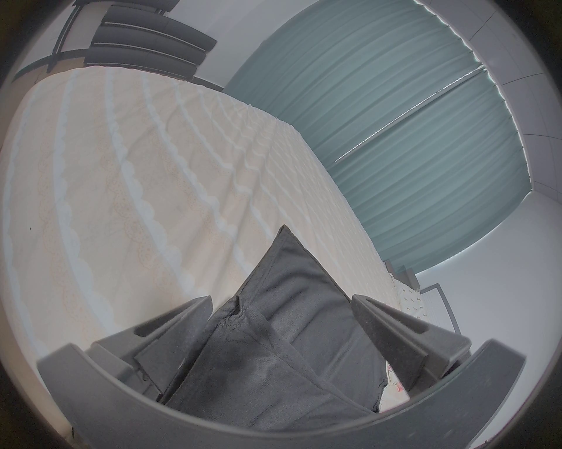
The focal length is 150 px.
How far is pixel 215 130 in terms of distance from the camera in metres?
0.29

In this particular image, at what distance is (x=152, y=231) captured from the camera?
4.70 inches

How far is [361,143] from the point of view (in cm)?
123.3

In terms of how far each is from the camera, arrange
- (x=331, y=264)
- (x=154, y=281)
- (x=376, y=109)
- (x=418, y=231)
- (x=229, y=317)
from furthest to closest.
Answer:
(x=418, y=231) → (x=376, y=109) → (x=331, y=264) → (x=229, y=317) → (x=154, y=281)

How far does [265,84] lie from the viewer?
53.66 inches

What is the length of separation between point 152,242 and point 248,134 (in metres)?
0.39

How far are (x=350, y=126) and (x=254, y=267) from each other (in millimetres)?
1603

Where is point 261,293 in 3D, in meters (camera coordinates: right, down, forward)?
(-0.022, 0.084, 0.175)

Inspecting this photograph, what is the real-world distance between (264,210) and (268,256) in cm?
9.0

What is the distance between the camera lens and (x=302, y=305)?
0.21 m

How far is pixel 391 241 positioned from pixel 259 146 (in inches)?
68.50

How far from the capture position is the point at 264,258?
21.3cm

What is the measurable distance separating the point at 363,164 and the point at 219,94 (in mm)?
1388

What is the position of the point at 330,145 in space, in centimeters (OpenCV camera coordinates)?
(50.8, -79.1, 137.7)

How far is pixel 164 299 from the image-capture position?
10.2 centimetres

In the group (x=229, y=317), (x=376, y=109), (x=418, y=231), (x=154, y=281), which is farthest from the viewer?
(x=418, y=231)

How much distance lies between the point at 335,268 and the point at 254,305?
282mm

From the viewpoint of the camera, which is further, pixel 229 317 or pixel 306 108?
pixel 306 108

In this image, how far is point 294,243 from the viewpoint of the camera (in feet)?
0.90

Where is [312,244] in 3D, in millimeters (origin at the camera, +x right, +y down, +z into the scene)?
(75, 46, 347)

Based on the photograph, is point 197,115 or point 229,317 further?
point 197,115

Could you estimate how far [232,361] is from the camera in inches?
4.14

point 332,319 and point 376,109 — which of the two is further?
point 376,109
